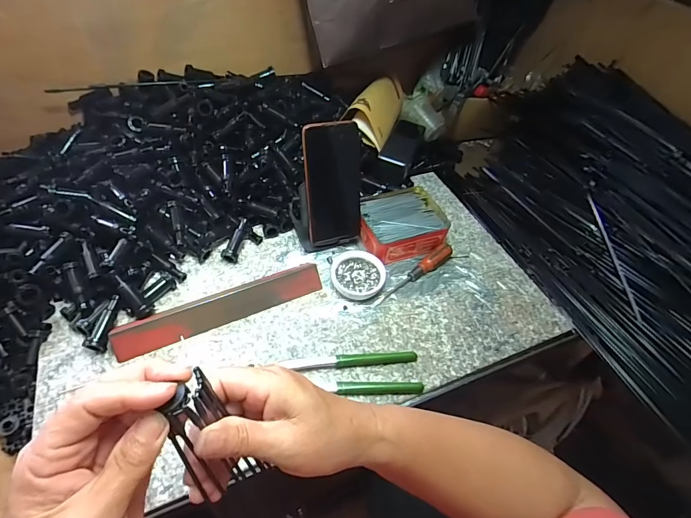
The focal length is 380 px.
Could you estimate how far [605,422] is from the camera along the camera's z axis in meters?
1.122

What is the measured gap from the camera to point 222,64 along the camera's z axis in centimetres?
65.4

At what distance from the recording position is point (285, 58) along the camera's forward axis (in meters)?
0.691

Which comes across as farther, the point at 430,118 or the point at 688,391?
the point at 430,118

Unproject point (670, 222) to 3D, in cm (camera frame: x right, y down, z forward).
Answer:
(44.6, -5.2, 54.1)

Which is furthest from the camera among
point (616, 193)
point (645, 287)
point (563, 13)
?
point (563, 13)

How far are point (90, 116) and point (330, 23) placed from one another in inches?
16.39

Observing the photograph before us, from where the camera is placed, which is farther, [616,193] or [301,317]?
[616,193]

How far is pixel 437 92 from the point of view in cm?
76.5

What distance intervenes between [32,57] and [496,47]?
2.785 feet

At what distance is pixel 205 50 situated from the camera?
0.628m

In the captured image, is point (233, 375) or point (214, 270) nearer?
point (233, 375)

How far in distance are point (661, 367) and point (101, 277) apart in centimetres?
70.8

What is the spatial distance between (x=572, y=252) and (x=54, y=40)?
0.846 m

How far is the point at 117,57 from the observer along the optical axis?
58.0 cm

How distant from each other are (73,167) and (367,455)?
56.9 centimetres

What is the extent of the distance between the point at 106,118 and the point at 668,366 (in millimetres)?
850

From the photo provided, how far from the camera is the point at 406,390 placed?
1.454 ft

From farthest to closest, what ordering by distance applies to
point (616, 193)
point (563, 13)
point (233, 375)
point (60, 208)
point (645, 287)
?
point (563, 13) > point (616, 193) > point (645, 287) > point (60, 208) > point (233, 375)

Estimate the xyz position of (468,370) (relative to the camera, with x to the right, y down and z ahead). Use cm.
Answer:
(14.9, 13.6, 47.4)

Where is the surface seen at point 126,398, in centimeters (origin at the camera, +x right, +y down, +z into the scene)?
(-11.3, 7.1, 19.0)

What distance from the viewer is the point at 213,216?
55.1cm

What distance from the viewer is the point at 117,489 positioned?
183 millimetres
